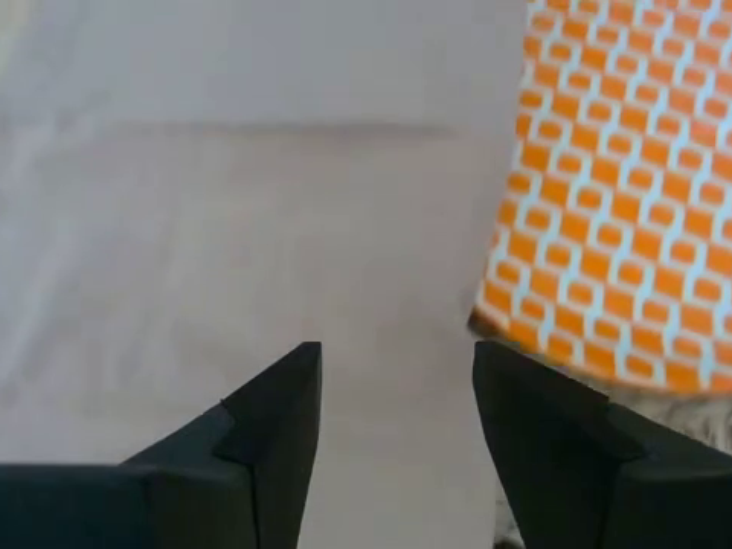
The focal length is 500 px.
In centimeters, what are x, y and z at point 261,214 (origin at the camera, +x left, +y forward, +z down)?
(4.4, 20.8, -2.5)

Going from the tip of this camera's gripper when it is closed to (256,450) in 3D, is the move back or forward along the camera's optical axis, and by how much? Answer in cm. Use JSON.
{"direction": "back", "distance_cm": 4.9}

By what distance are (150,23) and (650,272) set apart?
0.822 feet

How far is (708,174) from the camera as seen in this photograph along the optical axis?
202 millimetres

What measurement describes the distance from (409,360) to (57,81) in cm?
20.8

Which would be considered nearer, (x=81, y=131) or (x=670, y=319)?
(x=670, y=319)

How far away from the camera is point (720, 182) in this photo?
7.92 inches

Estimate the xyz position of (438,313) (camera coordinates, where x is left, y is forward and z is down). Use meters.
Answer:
(-0.028, 0.196, 0.015)

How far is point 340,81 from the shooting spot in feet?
0.738

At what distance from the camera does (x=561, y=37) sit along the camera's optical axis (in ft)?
0.721

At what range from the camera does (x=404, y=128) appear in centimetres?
21.6

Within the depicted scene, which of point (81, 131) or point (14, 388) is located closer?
point (14, 388)

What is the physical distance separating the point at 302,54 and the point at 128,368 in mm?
159

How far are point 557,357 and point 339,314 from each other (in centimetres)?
8.2

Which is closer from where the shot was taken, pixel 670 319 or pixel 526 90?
pixel 670 319

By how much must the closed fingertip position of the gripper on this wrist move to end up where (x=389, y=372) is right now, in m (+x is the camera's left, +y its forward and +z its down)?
(-0.002, 0.080, 0.018)

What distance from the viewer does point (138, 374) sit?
0.628 feet

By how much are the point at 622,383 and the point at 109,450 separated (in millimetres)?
189

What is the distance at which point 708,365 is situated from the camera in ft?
0.576

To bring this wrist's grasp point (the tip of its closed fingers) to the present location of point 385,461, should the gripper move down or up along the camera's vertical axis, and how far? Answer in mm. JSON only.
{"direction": "down", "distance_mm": 48}

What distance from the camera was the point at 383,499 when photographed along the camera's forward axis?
0.581 ft

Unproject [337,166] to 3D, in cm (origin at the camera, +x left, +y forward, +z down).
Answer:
(1.2, 21.3, -4.6)

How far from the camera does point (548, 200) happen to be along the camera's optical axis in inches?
7.83

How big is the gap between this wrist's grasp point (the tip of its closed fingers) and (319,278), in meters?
0.095

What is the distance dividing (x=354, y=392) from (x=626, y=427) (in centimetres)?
12.8
